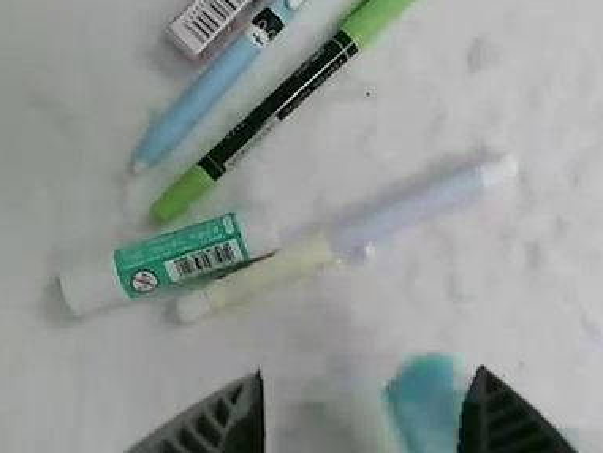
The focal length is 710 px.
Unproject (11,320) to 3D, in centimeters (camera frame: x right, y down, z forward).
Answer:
(-11.3, 3.7, 27.9)

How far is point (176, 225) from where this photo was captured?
28.1 cm

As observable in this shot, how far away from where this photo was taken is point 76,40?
28.5cm

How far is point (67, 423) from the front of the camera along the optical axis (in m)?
0.28

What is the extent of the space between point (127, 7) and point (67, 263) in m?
0.10

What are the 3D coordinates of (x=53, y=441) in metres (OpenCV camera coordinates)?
(-0.097, 0.084, 0.276)

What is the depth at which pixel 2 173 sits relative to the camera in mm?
282

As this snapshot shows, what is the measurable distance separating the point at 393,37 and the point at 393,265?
0.09 metres

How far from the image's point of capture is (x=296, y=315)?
0.28m

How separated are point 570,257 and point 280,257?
0.376 ft

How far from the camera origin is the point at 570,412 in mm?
280

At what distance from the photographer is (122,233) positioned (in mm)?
281

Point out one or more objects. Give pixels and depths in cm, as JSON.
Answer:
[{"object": "pale pen", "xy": [348, 239], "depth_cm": 27.8}]

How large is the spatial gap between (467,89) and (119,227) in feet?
0.48

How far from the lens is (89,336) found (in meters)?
0.28
